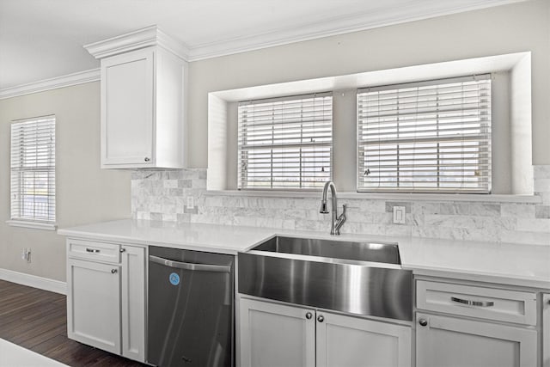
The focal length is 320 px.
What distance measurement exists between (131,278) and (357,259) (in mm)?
1510

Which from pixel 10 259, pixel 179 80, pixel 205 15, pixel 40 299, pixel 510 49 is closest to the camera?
pixel 510 49

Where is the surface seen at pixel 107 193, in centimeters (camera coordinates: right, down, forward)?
(-174, 11, 329)

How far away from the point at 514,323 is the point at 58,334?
319 centimetres

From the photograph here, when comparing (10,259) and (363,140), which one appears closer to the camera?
(363,140)

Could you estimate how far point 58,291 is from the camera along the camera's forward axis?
11.7ft

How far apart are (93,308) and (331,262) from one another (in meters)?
1.79

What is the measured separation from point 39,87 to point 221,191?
2814 millimetres

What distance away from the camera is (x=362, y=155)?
2398 mm

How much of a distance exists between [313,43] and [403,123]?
891mm

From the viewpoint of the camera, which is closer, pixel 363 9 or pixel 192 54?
pixel 363 9

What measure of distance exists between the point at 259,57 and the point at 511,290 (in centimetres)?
220

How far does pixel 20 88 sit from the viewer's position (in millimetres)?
3830

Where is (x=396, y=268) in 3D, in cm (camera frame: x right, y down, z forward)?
(57, 40, 148)

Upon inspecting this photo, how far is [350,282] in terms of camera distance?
1.54 metres

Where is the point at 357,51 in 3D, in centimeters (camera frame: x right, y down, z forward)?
(58, -93, 222)

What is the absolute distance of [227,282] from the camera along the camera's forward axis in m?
1.80

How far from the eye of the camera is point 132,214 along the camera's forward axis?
10.2 feet

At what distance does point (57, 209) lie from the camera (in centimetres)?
363

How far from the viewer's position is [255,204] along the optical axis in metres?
2.57

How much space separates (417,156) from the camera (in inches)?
88.5

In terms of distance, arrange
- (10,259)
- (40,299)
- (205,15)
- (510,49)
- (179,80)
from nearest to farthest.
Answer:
1. (510,49)
2. (205,15)
3. (179,80)
4. (40,299)
5. (10,259)
